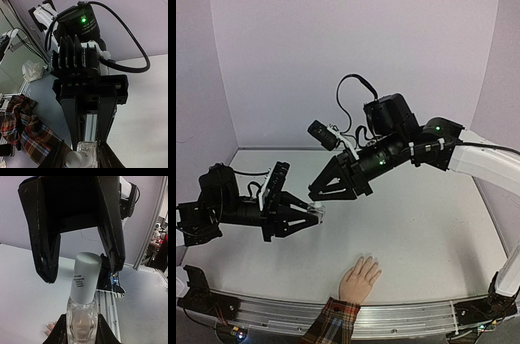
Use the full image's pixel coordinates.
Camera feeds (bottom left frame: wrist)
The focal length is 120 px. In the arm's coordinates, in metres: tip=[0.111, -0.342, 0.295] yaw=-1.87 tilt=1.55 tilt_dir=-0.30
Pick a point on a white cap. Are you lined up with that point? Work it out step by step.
White cap: pixel (85, 277)
Going straight down, the gripper lands at: (83, 318)
Offset right in the image: about -0.008 m
Offset up in the image: about -0.006 m, after correcting for the viewing angle (in raw pixels, the point is above the landing spot)
Image right, in the arm's axes = (cos(yaw), sin(yaw)) = (cos(-1.87), sin(-1.87)) = (-0.295, -0.956)
Image up, in the arm's axes = (-sin(yaw), cos(yaw)) = (0.956, -0.295)
Move = offset right * image right + offset up * image up = -0.008 * (-0.295, -0.956) + (-0.006) * (0.956, -0.295) = (-0.003, 0.009) m
Target = tip + move = (0.111, -0.342) + (-0.003, 0.009) = (0.108, -0.333) m
Length of the move = sqrt((-0.003)^2 + 0.009^2) = 0.009 m
Lined up (within 0.02 m)? 0.009 < 0.02, so yes
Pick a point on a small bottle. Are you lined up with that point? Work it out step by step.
Small bottle: pixel (81, 323)
Going straight down, the gripper lands at: (83, 318)
Offset right in the image: about -0.005 m
Offset up in the image: about -0.017 m
Image right, in the arm's axes = (cos(yaw), sin(yaw)) = (cos(-1.87), sin(-1.87)) = (-0.295, -0.956)
Image up, in the arm's axes = (-sin(yaw), cos(yaw)) = (0.956, -0.295)
Move = offset right * image right + offset up * image up = -0.005 * (-0.295, -0.956) + (-0.017) * (0.956, -0.295) = (-0.015, 0.010) m
Target = tip + move = (0.111, -0.342) + (-0.015, 0.010) = (0.096, -0.332) m
Length of the move = sqrt((-0.015)^2 + 0.010^2) = 0.018 m
Lined up (within 0.02 m)? 0.018 < 0.02, so yes
